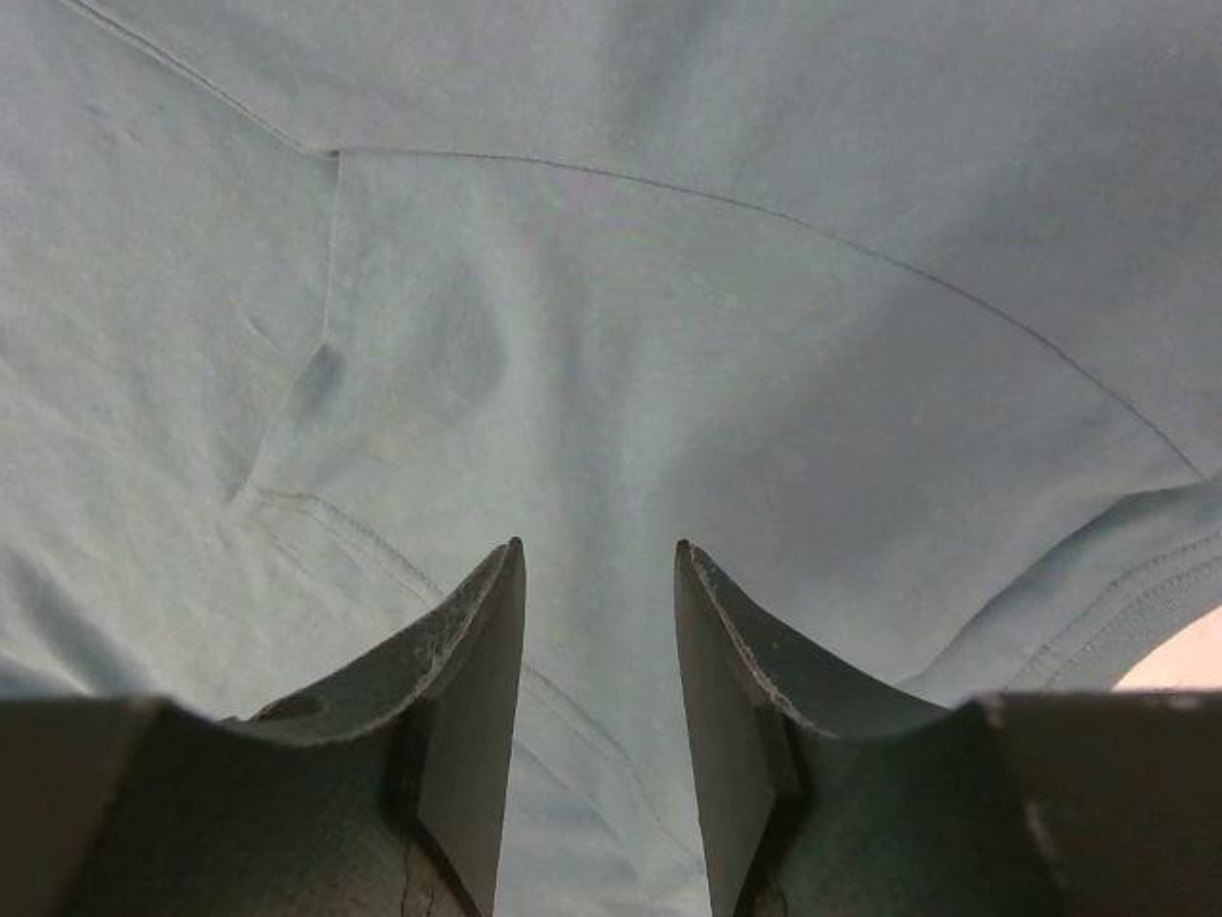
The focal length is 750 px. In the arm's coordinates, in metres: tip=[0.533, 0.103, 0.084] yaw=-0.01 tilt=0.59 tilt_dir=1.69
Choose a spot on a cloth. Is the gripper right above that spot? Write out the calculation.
Cloth: pixel (829, 291)
Going straight down, the gripper lands at: (620, 468)
Error right in the image ≈ 0.055 m
Error up in the image ≈ 0.050 m
Image right, in the arm's axes = (cos(yaw), sin(yaw)) = (cos(-0.01), sin(-0.01)) = (1.000, -0.010)
Image up, in the arm's axes = (-sin(yaw), cos(yaw)) = (0.010, 1.000)
Move = error right × image right + error up × image up = 0.055 × (1.000, -0.010) + 0.050 × (0.010, 1.000) = (0.056, 0.049) m
New position = tip + move = (0.533, 0.103) + (0.056, 0.049) = (0.589, 0.152) m
Length of the move = √(0.056² + 0.049²) = 0.074 m
Lined up (within 0.02 m)? 0.074 ≥ 0.02, so no
